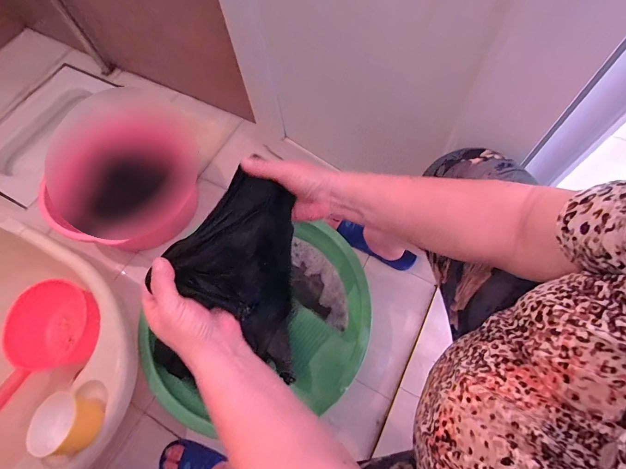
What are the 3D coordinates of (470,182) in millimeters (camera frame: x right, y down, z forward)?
(184, -61, 381)

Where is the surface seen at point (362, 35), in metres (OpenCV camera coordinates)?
(0.087, -0.348, 0.572)

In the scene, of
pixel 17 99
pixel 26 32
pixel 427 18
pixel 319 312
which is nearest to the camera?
pixel 427 18

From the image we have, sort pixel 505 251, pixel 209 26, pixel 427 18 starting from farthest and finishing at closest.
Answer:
pixel 209 26 > pixel 427 18 > pixel 505 251

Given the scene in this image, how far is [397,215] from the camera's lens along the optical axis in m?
0.397

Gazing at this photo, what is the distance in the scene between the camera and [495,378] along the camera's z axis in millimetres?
287

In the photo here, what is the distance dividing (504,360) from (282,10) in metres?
0.651

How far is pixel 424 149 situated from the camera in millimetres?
738

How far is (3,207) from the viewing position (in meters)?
1.059

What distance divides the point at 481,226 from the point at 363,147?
50.6cm

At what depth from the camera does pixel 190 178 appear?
103.0 centimetres

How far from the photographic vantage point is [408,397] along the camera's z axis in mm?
739

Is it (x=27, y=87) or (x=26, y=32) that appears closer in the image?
(x=27, y=87)

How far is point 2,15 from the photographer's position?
138.4 centimetres

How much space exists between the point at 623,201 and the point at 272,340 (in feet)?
1.833

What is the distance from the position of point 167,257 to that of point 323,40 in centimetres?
51.0

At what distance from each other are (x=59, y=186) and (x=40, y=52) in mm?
910

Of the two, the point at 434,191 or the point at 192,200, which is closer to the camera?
the point at 434,191

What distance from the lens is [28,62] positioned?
1.369 metres

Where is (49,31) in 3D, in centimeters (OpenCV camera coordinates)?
(-115.3, -89.0, 143.0)

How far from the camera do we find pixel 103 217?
3.170ft

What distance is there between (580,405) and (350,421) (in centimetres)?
59.9

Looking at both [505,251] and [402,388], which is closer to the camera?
[505,251]
